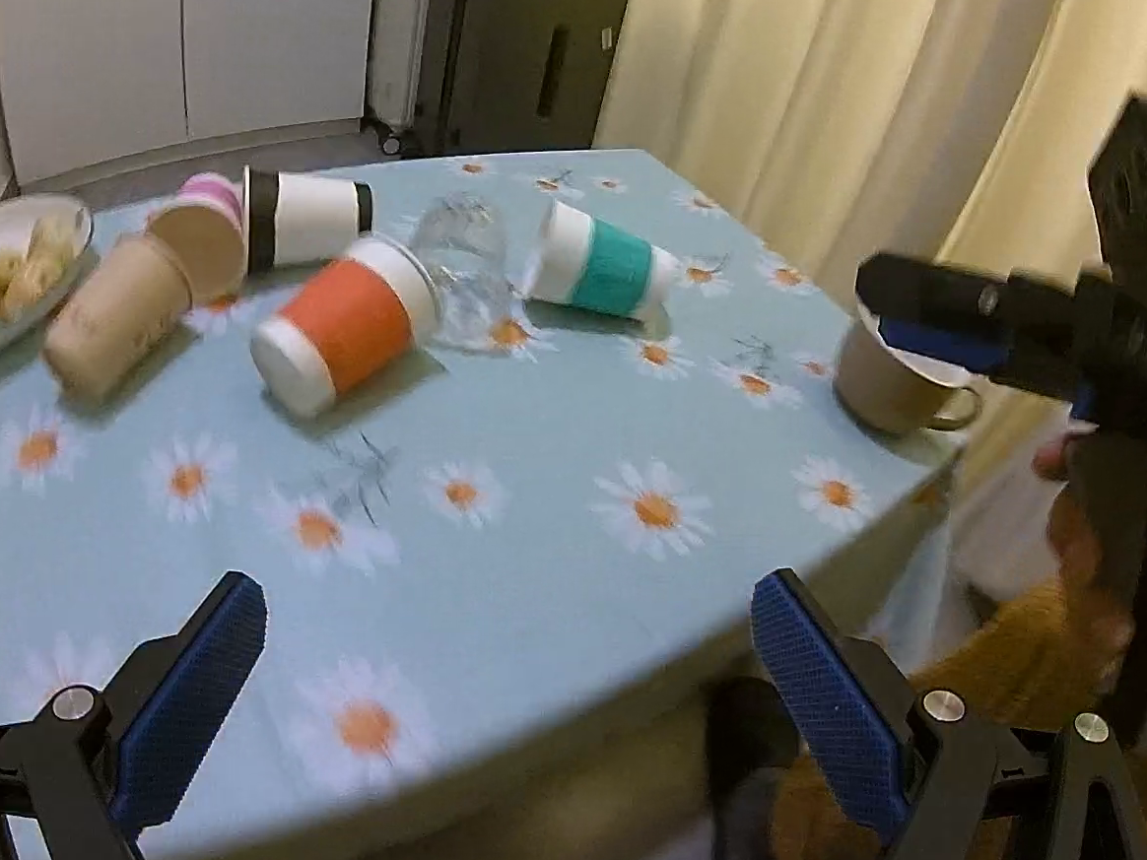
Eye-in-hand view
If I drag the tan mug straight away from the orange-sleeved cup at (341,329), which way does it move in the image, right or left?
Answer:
right
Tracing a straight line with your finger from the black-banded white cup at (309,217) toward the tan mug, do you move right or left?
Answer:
right
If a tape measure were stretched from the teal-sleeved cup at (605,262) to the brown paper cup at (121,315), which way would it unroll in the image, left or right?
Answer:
left
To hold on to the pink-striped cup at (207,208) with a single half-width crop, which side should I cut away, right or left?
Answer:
right
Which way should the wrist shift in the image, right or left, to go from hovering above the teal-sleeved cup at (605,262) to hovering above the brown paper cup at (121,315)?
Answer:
left
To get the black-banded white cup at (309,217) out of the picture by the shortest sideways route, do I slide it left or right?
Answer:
left
